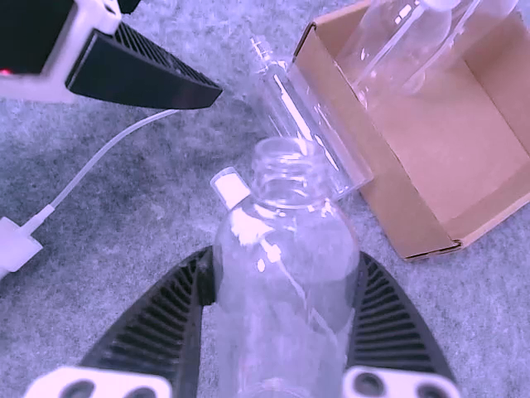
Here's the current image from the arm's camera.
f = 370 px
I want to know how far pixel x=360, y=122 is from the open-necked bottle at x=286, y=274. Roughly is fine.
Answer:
134mm
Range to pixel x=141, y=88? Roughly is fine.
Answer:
140mm
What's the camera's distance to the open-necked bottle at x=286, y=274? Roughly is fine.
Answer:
118mm
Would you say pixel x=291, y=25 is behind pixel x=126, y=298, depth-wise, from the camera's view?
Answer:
yep
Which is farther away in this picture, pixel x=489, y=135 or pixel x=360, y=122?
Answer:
pixel x=489, y=135
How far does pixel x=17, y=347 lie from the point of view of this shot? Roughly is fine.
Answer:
184mm
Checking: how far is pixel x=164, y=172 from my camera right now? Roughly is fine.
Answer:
224mm
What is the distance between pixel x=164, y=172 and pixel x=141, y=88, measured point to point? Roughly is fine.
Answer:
89mm
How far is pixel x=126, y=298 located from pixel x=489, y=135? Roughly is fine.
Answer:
290mm
